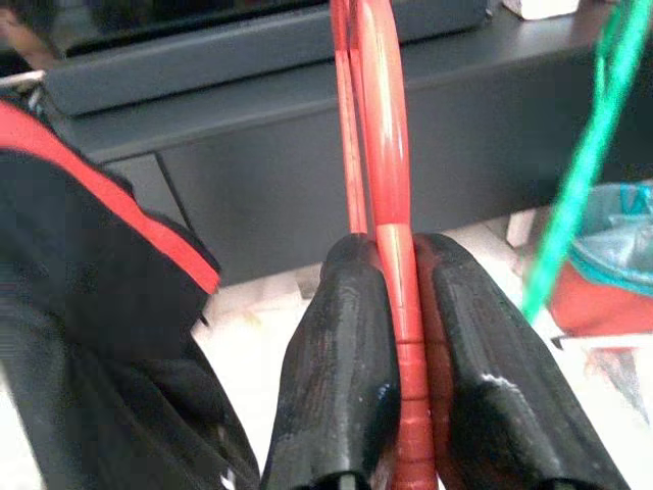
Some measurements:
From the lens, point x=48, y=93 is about 69.5 cm away.
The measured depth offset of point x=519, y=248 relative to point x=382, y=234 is 104.8 cm.
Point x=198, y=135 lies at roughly 61.7 cm from the camera.
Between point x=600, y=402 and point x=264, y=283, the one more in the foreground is point x=600, y=402.
